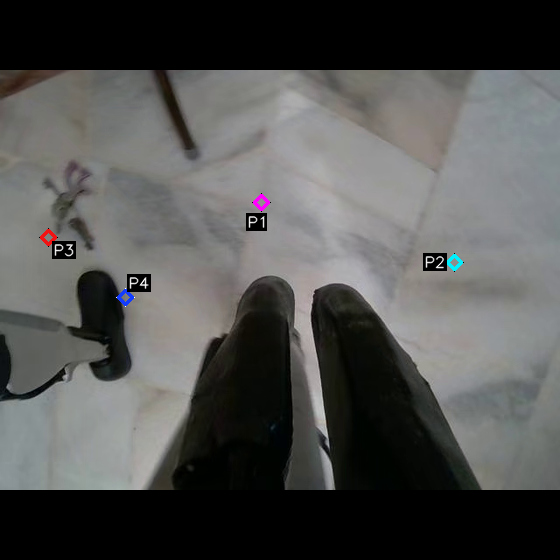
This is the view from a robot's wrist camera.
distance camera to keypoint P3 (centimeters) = 61.8
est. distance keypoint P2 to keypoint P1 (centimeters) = 36.3
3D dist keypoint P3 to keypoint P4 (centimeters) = 16.7
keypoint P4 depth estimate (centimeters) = 63.3
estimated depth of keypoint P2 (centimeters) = 63.2
